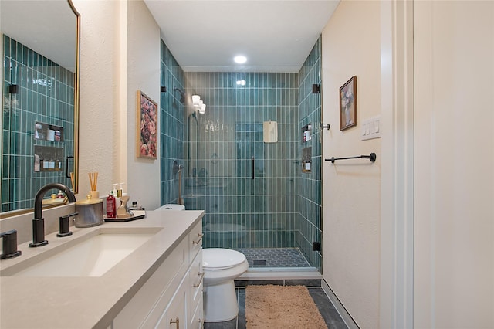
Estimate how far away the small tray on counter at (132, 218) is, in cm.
124.8
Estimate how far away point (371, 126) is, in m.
1.303
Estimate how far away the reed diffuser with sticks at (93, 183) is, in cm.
119.2
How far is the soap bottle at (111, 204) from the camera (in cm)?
123.0
